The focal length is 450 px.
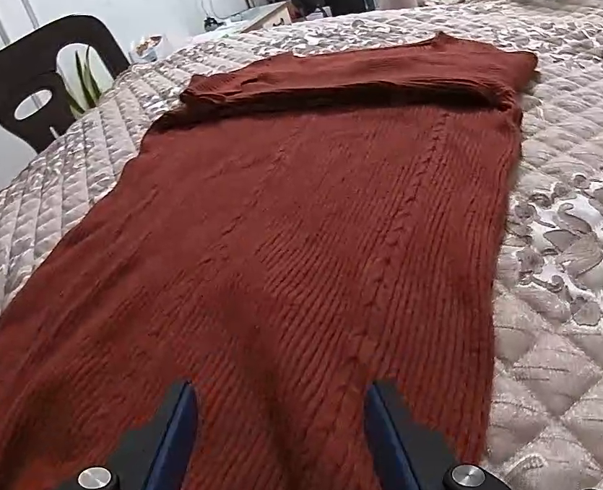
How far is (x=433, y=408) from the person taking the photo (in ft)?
0.463

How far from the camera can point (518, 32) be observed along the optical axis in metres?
0.453

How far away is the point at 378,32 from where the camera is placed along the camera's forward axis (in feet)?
1.792

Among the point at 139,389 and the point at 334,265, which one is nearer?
the point at 139,389

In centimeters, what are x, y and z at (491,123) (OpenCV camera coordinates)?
(13.1, -8.5, 27.9)

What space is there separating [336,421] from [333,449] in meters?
0.012

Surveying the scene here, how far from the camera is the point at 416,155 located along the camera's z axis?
269 mm

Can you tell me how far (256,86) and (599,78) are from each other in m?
0.333

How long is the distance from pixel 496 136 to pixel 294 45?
1.349 feet

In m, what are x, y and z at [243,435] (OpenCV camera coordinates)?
(-0.021, 0.069, 0.151)

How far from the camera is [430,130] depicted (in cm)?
28.8

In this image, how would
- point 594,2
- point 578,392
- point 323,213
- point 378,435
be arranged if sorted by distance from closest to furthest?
point 378,435
point 578,392
point 323,213
point 594,2

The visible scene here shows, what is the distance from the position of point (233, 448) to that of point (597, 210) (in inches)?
8.60

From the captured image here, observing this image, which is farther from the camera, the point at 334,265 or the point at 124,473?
the point at 334,265

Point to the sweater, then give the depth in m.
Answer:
(317,228), 0.234 m

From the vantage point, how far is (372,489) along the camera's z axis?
119 millimetres

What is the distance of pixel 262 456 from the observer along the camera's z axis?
14.2cm

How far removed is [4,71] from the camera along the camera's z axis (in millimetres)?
556
